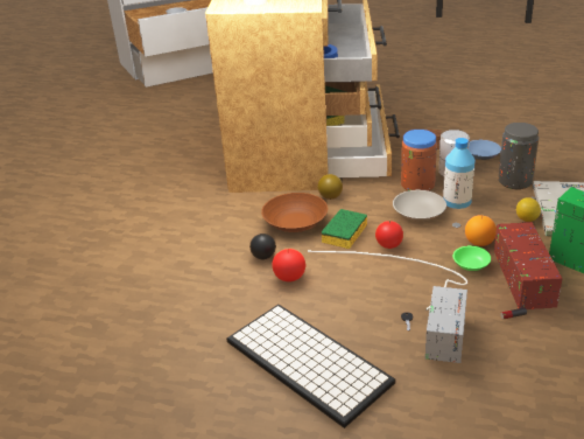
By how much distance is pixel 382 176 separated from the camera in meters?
1.794

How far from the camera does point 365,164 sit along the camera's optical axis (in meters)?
1.743

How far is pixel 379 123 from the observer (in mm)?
1899

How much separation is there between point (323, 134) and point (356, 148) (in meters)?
0.241

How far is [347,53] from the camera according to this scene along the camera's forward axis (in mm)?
1778

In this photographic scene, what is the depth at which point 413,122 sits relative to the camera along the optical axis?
2.062 m

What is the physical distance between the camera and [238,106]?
1.643 metres

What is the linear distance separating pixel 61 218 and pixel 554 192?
1.200 meters

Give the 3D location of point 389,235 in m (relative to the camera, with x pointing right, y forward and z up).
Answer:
(0.214, 1.490, -0.034)

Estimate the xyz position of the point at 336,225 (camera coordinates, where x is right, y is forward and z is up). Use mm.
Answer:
(101, 1562, -14)

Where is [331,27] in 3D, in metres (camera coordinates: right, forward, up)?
(0.114, 1.962, 0.550)

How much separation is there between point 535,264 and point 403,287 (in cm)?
26.9

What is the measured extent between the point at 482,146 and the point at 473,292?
25.06 inches

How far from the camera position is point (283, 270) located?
4.641 ft

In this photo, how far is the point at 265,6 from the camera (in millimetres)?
1562

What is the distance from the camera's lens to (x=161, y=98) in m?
2.308
